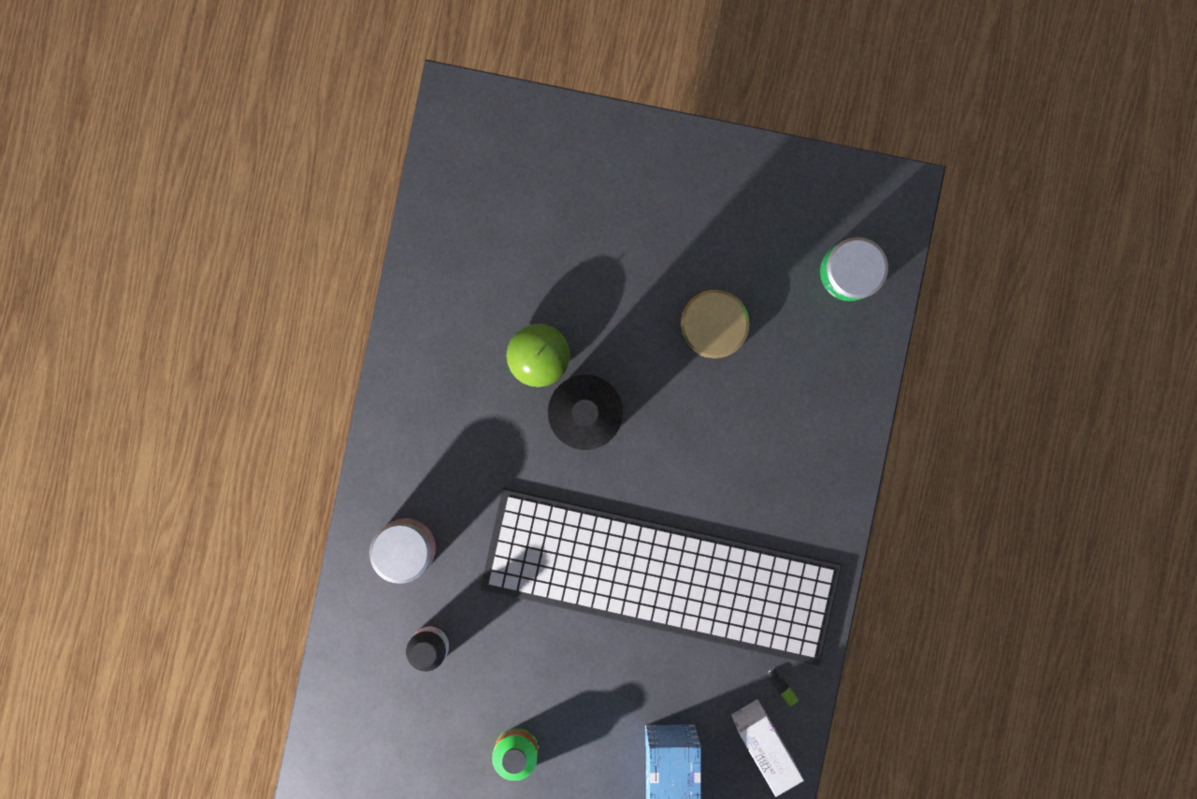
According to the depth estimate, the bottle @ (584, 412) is 3.10 m from the camera.
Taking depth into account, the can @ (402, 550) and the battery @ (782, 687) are 0.51 m apart.
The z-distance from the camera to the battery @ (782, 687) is 3.40 m.
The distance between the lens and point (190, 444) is 4.26 m.
